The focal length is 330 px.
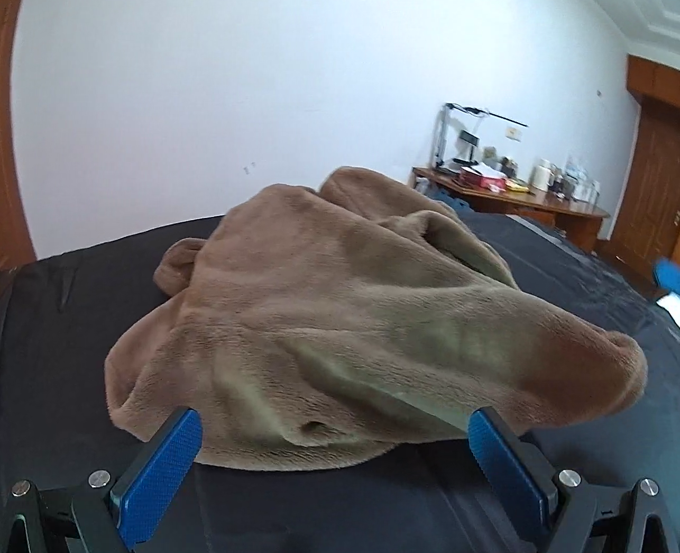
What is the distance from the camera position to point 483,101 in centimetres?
175.5

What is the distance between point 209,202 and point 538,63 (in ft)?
8.190

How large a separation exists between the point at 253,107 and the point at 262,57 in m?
0.248

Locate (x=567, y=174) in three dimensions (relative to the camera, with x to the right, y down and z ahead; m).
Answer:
(2.049, -0.975, 2.377)

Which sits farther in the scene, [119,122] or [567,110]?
[567,110]

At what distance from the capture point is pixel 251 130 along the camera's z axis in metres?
1.377

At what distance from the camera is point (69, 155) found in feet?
3.423

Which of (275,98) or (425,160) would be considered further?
(425,160)

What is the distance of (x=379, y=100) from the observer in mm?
1539

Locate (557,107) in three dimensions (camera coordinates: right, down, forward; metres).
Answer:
(1.761, -1.436, 2.012)

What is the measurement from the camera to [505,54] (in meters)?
1.660

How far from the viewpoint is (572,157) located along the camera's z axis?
232.1 centimetres

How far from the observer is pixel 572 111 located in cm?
210.0

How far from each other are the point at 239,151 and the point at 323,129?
1.355 feet

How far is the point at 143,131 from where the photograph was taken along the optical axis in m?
1.171

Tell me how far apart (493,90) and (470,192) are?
34.38 inches

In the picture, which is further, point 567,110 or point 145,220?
point 567,110

